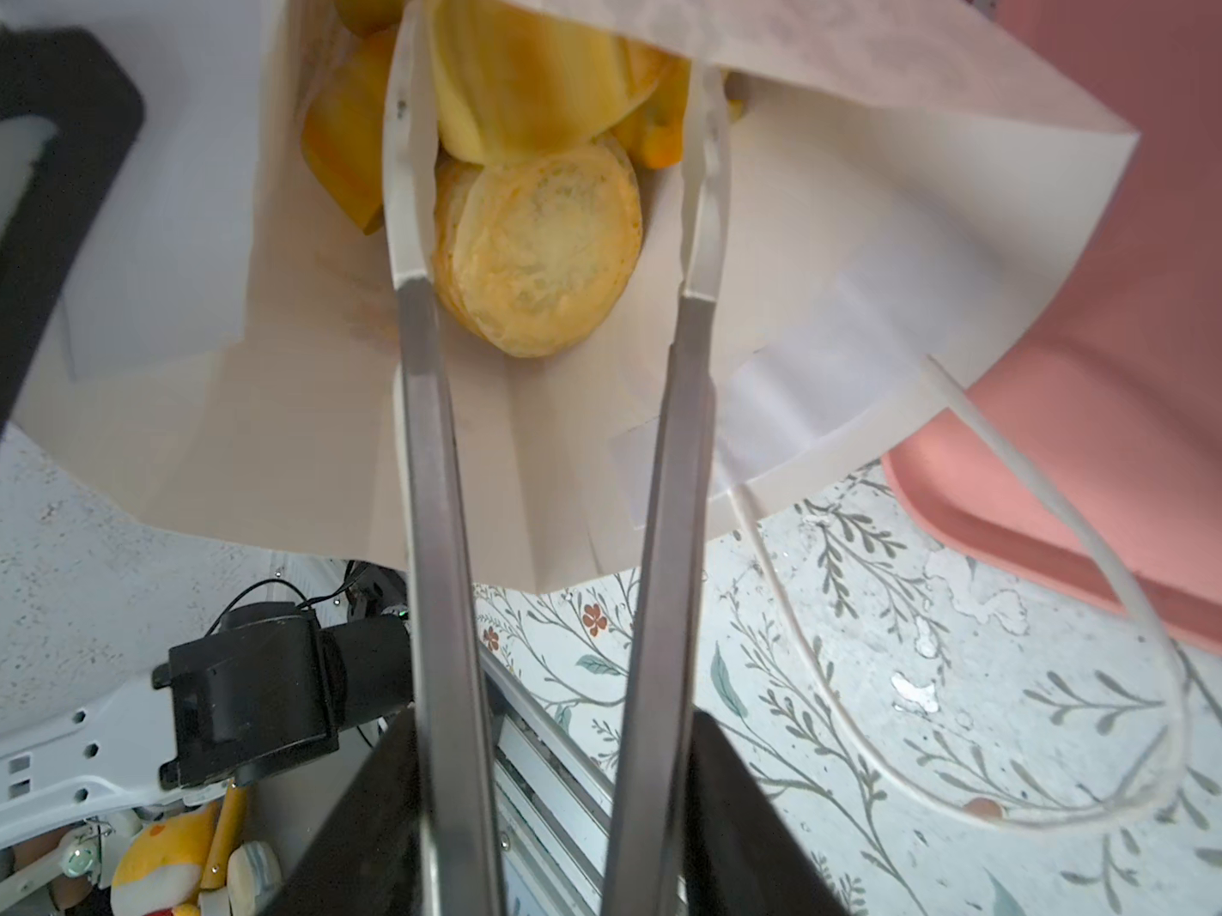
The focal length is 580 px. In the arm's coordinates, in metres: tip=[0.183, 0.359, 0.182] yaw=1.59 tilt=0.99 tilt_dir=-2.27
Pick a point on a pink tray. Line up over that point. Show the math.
Pink tray: at (1189, 388)
Going straight down, the gripper lands at: (901, 606)
Error right in the image ≈ 0.073 m
Error up in the image ≈ 0.062 m
Image right, in the arm's axes = (cos(yaw), sin(yaw)) = (cos(1.59), sin(1.59)) = (-0.019, 1.000)
Image up, in the arm's axes = (-sin(yaw), cos(yaw)) = (-1.000, -0.019)
Move = error right × image right + error up × image up = 0.073 × (-0.019, 1.000) + 0.062 × (-1.000, -0.019) = (-0.063, 0.072) m
Goal = tip + move = (0.183, 0.359) + (-0.063, 0.072) = (0.120, 0.431) m
Length of the move = √((-0.063)² + 0.072²) = 0.096 m
Lined up already (within 0.02 m)? 0.096 ≥ 0.02, so no
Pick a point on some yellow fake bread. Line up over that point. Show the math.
Yellow fake bread: at (542, 241)
Going straight down, the gripper lands at: (901, 606)
Error right in the image ≈ -0.057 m
Error up in the image ≈ 0.110 m
Image right, in the arm's axes = (cos(yaw), sin(yaw)) = (cos(1.59), sin(1.59)) = (-0.019, 1.000)
Image up, in the arm's axes = (-sin(yaw), cos(yaw)) = (-1.000, -0.019)
Move = error right × image right + error up × image up = -0.057 × (-0.019, 1.000) + 0.110 × (-1.000, -0.019) = (-0.109, -0.059) m
Goal = tip + move = (0.183, 0.359) + (-0.109, -0.059) = (0.074, 0.300) m
Length of the move = √((-0.109)² + (-0.059)²) = 0.124 m
Lined up already (within 0.02 m)? 0.124 ≥ 0.02, so no
